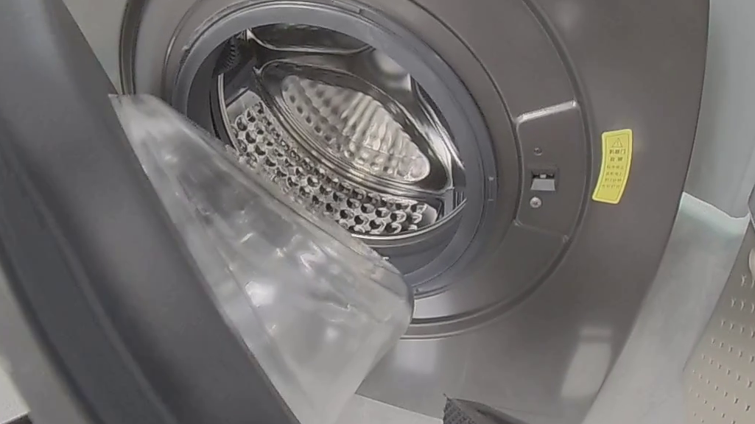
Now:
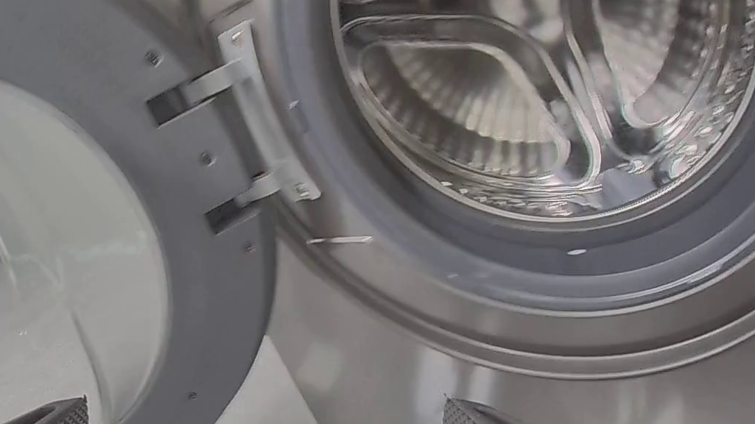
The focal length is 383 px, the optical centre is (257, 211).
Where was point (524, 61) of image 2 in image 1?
[390, 106]
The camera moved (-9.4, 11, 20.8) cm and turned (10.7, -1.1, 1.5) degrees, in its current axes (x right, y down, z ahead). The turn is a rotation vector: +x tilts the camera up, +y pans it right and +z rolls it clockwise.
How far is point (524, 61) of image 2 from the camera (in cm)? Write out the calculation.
Same point in image 1: (390, 106)
Lens distortion: too large to triangulate
Estimated depth ~ 36.4 cm
